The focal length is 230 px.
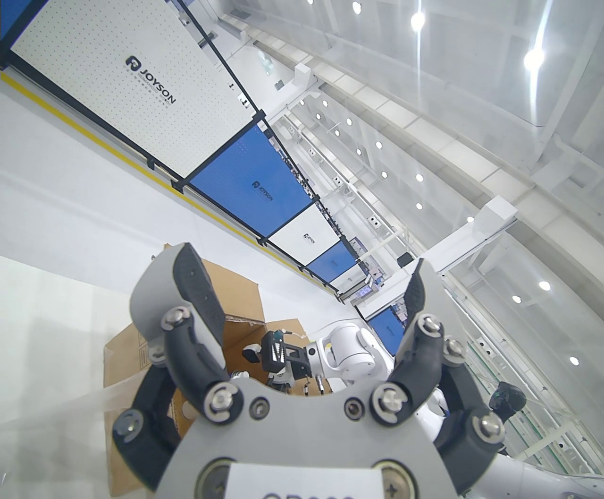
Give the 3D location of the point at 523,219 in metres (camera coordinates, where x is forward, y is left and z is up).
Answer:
(5.913, -5.956, 0.832)

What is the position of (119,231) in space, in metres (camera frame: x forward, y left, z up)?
(1.321, 1.146, 0.111)

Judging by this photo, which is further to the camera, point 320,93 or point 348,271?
point 320,93

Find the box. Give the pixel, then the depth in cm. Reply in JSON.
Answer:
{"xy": [231, 294], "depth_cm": 55.0}

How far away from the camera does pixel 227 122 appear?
2.07 meters

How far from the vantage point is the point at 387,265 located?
8619 mm

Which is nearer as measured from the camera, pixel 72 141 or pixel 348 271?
pixel 72 141

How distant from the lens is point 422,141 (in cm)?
770.3

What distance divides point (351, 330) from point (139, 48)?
2.25 meters

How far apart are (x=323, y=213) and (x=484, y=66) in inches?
248.07

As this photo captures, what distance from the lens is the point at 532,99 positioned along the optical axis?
16.342 feet

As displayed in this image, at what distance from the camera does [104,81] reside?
4.867ft

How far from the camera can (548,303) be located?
6.69 meters

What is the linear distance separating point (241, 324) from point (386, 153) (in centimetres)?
1026.8

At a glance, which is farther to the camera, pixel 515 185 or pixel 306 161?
pixel 306 161

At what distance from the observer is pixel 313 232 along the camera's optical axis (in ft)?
12.90

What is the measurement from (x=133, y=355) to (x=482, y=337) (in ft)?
35.34

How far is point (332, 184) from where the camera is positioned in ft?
31.12
